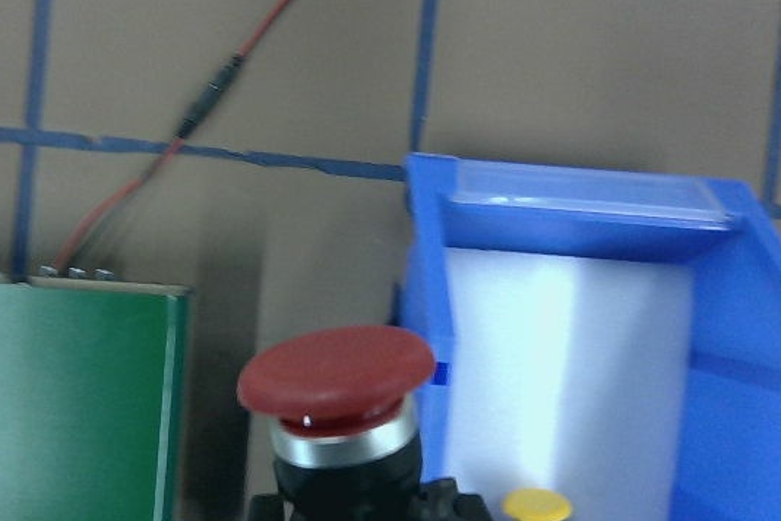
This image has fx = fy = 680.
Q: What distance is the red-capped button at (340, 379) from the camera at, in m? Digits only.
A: 0.137
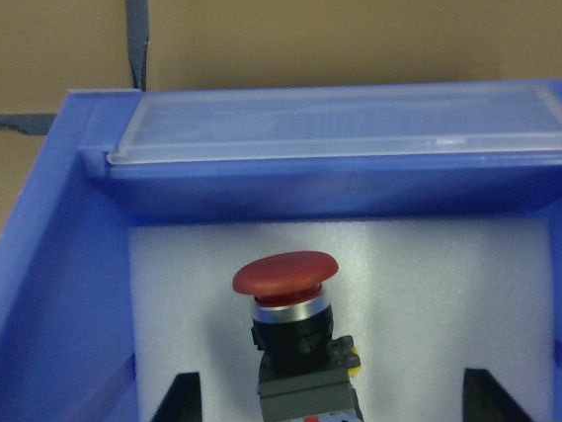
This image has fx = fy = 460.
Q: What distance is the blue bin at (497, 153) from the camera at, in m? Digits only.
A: 0.148
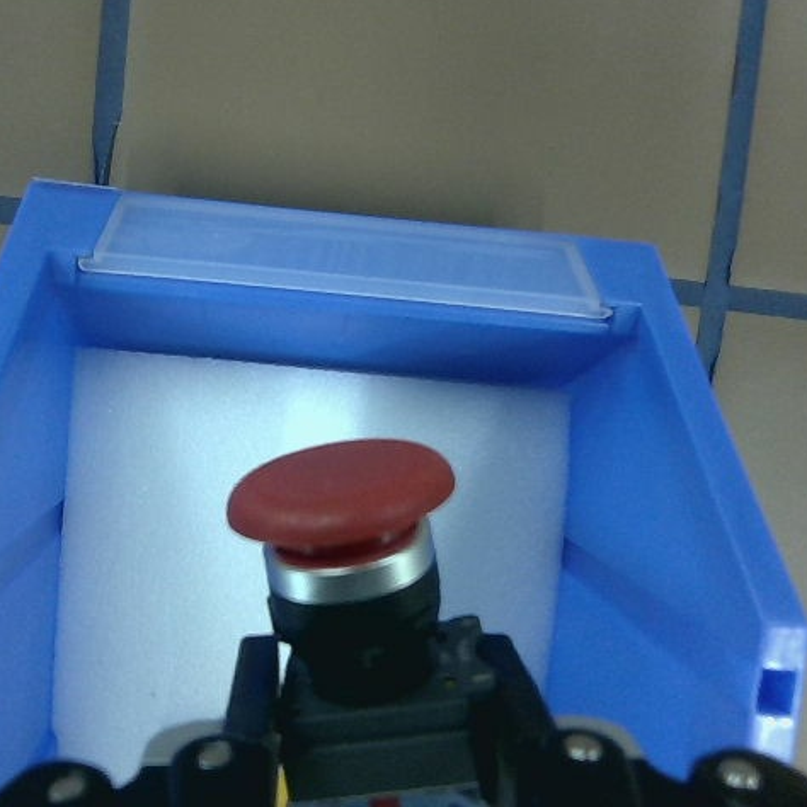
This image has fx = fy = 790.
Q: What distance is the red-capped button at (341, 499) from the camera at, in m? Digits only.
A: 0.140
